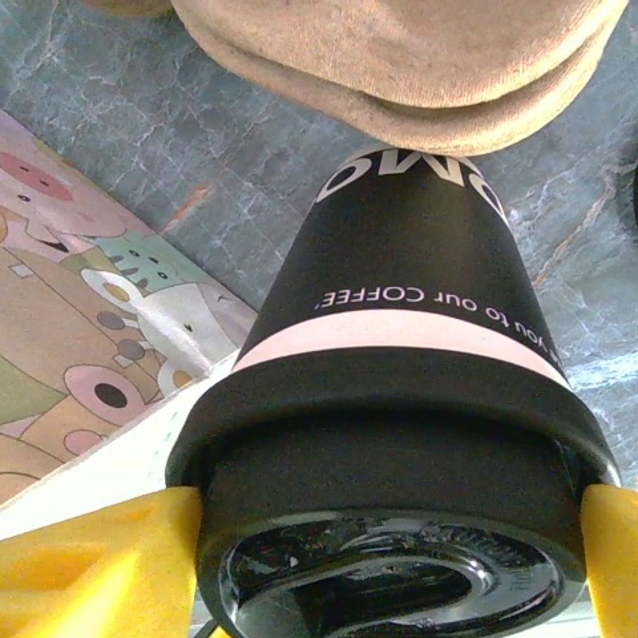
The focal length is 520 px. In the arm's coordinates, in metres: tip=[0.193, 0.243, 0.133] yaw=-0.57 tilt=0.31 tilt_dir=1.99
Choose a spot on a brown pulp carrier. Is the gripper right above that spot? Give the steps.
Brown pulp carrier: pixel (400, 67)
Spot straight below the gripper: (392, 510)
Error right in the picture ≈ -0.007 m
Error up in the picture ≈ 0.078 m
Picture right, in the arm's axes = (cos(yaw), sin(yaw)) = (cos(-0.57), sin(-0.57)) = (0.842, -0.540)
Picture up, in the arm's axes = (-sin(yaw), cos(yaw)) = (0.540, 0.842)
Move = error right × picture right + error up × picture up = -0.007 × (0.842, -0.540) + 0.078 × (0.540, 0.842) = (0.036, 0.069) m
Goal = tip + move = (0.193, 0.243) + (0.036, 0.069) = (0.229, 0.312) m
Length of the move = √(0.036² + 0.069²) = 0.078 m
Lined up (within 0.02 m)? 0.078 ≥ 0.02, so no
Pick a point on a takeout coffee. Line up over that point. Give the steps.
Takeout coffee: pixel (400, 386)
Spot straight below the gripper: (392, 510)
Error right in the picture ≈ 0.004 m
Error up in the picture ≈ 0.030 m
Picture right, in the arm's axes = (cos(yaw), sin(yaw)) = (cos(-0.57), sin(-0.57)) = (0.842, -0.540)
Picture up, in the arm's axes = (-sin(yaw), cos(yaw)) = (0.540, 0.842)
Move = error right × picture right + error up × picture up = 0.004 × (0.842, -0.540) + 0.030 × (0.540, 0.842) = (0.020, 0.023) m
Goal = tip + move = (0.193, 0.243) + (0.020, 0.023) = (0.213, 0.266) m
Length of the move = √(0.020² + 0.023²) = 0.030 m
Already lined up (within 0.02 m)? 0.030 ≥ 0.02, so no
